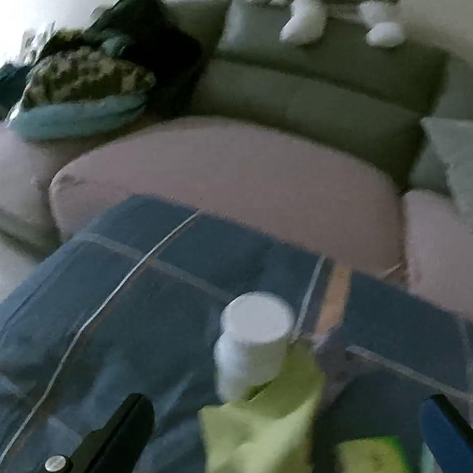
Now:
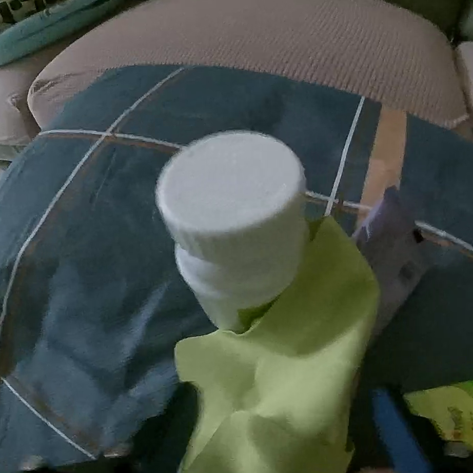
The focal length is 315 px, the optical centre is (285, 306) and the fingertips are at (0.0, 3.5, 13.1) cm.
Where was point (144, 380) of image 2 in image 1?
[177, 429]
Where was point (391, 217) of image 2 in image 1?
[332, 343]
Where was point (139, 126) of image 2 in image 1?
[169, 257]
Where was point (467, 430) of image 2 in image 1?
[384, 466]
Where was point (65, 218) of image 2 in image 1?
[117, 313]
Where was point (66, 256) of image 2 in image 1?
[118, 340]
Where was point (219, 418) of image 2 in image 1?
[228, 452]
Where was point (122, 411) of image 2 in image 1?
[160, 447]
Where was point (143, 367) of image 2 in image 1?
[176, 421]
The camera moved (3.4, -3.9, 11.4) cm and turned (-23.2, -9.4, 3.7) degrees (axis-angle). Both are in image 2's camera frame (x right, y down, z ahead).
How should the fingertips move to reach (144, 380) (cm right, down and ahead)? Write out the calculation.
Same point in image 1: (177, 429)
Lens distortion: noticeable, but triangulation still works here
With the camera's turn undone = (177, 429) rotated by (23.2, 9.4, -3.7) degrees = (241, 298)
Parallax in x = 241 - 144 = 97 px
Pixels from centre = 241 - 285 = -44 px
Depth = (focal length * move right - pixels from centre * move ahead) / parallax = (315 * 3.4 - (-44) * 11.4) / 97 = (1071 - (-501.6)) / 97 = 1572.6 / 97 = 16.2 cm
Right of the camera ≈ -7.9 cm
Down from the camera ≈ 4.2 cm
Offset = (right, down, depth) - fingertips = (-7.9, 4.2, 16.2) - (0.0, 3.5, 13.1) = (-7.9, 0.7, 3.1) cm
Between the fingers? no
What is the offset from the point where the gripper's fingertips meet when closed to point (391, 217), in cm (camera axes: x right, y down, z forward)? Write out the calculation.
Same point in image 1: (332, 343)
Lens distortion: too large to triangulate
Depth ≈ 16.3 cm
Right of the camera ≈ 5.9 cm
Down from the camera ≈ -4.9 cm
Offset = (right, down, depth) - fingertips = (5.9, -4.9, 16.3) - (0.0, 3.5, 13.1) = (5.9, -8.4, 3.2) cm
Between the fingers? no
